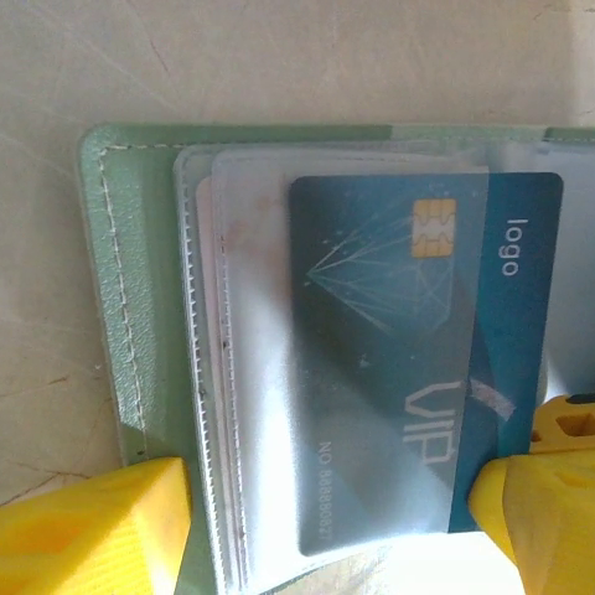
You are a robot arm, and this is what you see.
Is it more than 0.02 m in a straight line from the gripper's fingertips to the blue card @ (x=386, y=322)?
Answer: Yes.
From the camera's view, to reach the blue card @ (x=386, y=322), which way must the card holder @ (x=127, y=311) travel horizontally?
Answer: Right.
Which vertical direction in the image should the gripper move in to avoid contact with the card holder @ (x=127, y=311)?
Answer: Down.
